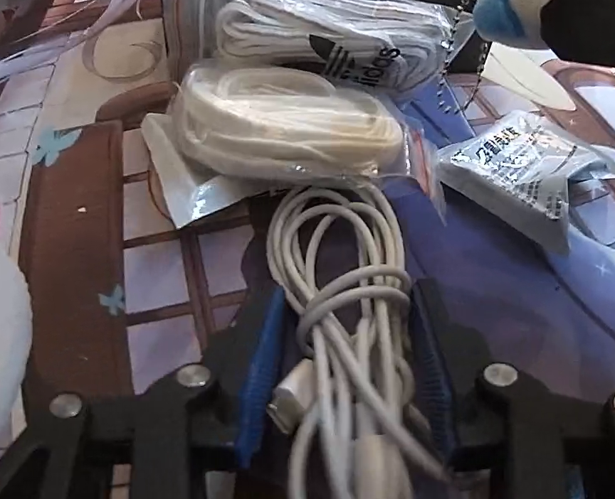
Prompt: depth from camera for the spot at (456, 438)
No need to be exact.
Response: Around 7 centimetres.

Prompt: How much depth separates the spot at (205, 250) from the spot at (97, 74)? No need to be exact.
Response: Around 5 centimetres.

Prompt: Distance of the spot at (604, 72) from the lens? No need to be exact.
Response: Around 25 centimetres.

Prompt: So how far away from us is the spot at (421, 206) in this picture? No need to be exact.
Response: Around 17 centimetres.

Prompt: I'm trying to figure out if the spot at (142, 6) or the spot at (455, 200) is closer to the camera. Which?
Response: The spot at (455, 200).

